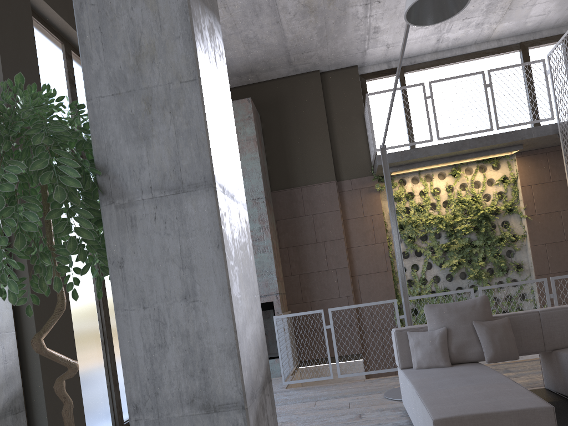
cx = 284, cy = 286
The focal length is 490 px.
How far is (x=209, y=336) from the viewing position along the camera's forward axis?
1.59 m

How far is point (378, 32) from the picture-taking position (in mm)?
7585

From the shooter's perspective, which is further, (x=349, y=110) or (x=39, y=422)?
(x=349, y=110)

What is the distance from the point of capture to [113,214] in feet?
5.36

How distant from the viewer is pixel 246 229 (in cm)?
199

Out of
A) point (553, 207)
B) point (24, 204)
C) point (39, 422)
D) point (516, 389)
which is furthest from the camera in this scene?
point (553, 207)

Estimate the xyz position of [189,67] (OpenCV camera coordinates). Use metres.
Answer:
(-0.31, -0.72, 1.60)

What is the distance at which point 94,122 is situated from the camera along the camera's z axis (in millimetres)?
1647

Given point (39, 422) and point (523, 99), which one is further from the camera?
point (523, 99)

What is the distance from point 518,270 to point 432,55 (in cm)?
404

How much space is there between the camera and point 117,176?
163cm

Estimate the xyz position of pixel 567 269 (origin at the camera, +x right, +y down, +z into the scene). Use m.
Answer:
(4.68, -0.27, 8.03)

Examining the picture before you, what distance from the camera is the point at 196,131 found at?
160 centimetres

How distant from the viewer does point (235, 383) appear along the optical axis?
5.16 ft

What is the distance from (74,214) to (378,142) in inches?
302

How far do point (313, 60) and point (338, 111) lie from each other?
94 cm

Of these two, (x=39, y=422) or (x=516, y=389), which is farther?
(x=39, y=422)

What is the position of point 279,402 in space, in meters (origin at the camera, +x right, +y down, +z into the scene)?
(-0.05, 1.39, 5.83)

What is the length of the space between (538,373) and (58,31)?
6.27m

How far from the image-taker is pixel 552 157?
8.08 meters

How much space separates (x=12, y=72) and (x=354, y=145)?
19.2 ft

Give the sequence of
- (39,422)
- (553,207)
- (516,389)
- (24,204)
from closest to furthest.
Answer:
(24,204)
(516,389)
(39,422)
(553,207)

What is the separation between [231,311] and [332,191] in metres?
7.19
